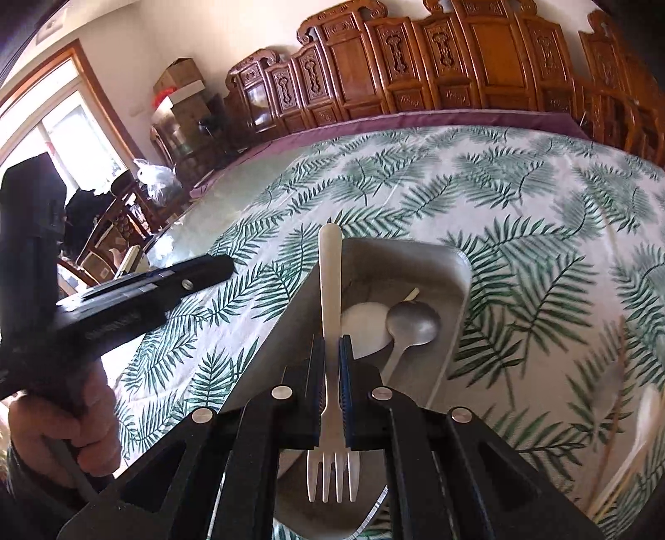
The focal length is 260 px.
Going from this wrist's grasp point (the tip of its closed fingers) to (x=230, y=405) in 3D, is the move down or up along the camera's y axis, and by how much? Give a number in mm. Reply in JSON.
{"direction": "down", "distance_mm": 51}

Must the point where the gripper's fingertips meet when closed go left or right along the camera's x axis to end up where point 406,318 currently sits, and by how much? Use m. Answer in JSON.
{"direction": "right", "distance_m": 0.057}

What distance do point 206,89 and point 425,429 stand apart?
89.32 inches

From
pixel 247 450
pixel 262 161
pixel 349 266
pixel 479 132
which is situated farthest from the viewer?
pixel 262 161

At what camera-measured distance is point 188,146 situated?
1.417 metres

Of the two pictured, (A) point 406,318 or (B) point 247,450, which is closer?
(B) point 247,450

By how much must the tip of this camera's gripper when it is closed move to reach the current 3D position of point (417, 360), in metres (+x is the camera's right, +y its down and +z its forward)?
(0.063, 0.023, 0.047)

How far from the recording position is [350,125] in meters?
1.015

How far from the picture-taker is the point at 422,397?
157 mm

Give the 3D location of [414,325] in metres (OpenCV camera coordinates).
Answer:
(0.064, 0.035, 0.187)

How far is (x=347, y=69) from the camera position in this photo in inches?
36.97

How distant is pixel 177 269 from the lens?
13.1 centimetres

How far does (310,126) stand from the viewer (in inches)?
49.74

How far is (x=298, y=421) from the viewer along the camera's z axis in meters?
0.072

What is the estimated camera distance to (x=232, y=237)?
0.426 metres

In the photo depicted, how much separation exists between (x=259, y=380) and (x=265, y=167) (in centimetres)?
62.7

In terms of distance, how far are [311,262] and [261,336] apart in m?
0.103

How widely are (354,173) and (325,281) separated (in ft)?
1.144

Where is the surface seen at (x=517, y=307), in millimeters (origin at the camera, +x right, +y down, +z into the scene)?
(153, 22, 169)

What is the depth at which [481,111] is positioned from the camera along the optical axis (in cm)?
69.9

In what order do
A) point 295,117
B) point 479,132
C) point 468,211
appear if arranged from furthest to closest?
point 295,117 > point 479,132 > point 468,211

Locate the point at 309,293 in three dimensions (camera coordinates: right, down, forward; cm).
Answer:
(-1.7, 1.0, 20.3)

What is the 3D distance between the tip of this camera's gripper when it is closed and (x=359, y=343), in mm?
57

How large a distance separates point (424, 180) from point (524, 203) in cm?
14.6

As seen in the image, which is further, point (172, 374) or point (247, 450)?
point (172, 374)

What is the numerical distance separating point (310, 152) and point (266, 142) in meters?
1.115

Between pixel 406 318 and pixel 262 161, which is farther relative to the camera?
pixel 262 161
